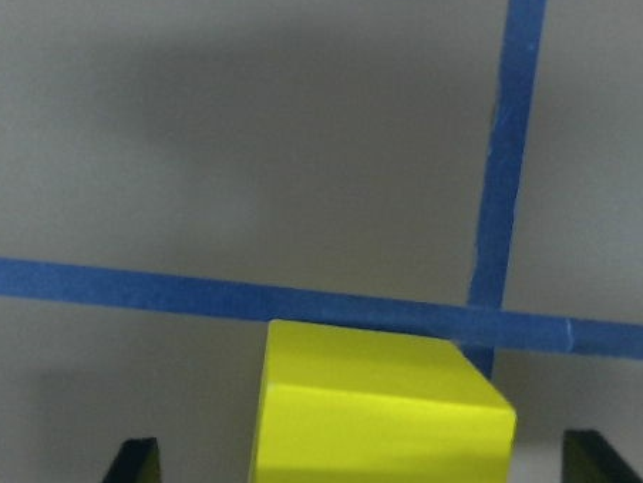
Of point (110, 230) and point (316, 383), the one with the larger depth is point (110, 230).
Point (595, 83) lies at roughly one hundred seventy-six millimetres from the camera.
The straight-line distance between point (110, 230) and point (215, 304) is thirty-three millimetres.
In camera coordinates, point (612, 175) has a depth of one hundred eighty millimetres.
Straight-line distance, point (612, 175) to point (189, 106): one hundred fifteen millimetres.
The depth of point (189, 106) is one hundred sixty-eight millimetres.
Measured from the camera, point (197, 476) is one hundred eighty-one millimetres away.
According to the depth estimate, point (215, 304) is one hundred seventy-five millimetres from the camera.
